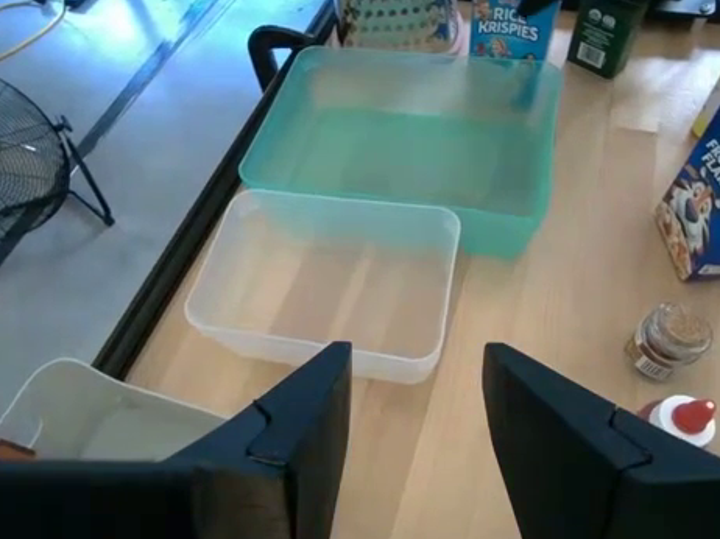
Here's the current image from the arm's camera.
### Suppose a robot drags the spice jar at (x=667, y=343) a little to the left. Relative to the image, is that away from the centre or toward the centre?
Toward the centre.

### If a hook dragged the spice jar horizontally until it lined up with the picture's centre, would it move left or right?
Left.

